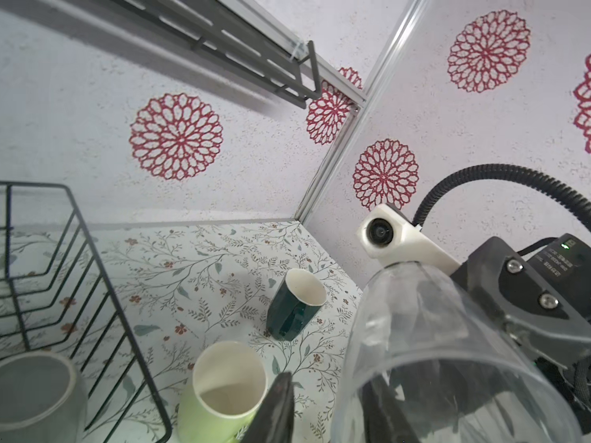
the dark teal mug at (295, 306) est. width ... 75 mm.
est. distance the dark teal mug at (295, 306) to the grey mug at (25, 401) ... 296 mm.
